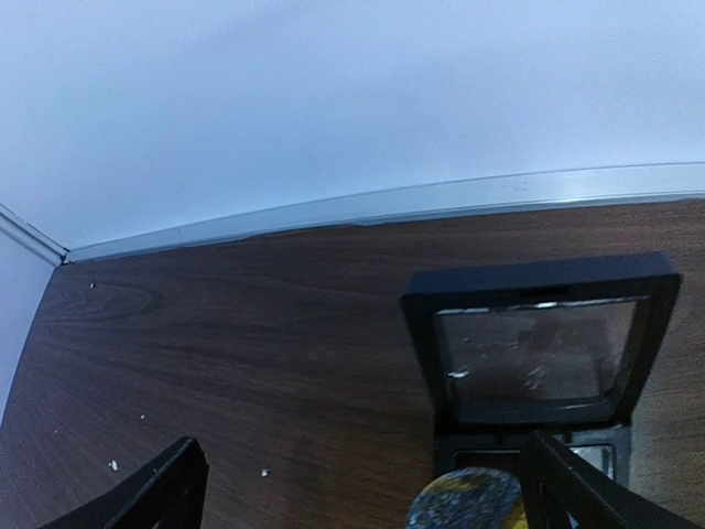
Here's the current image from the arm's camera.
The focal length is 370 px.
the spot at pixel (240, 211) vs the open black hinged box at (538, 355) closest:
the open black hinged box at (538, 355)
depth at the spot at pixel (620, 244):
13.5 cm
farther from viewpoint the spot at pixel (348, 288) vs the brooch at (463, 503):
the spot at pixel (348, 288)
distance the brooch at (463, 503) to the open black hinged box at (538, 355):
5.6 cm
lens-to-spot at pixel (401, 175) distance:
21.8 cm
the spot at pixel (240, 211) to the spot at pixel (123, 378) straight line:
16.0 cm
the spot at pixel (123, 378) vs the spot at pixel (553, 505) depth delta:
15.9 cm
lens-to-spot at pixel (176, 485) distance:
7.5 cm
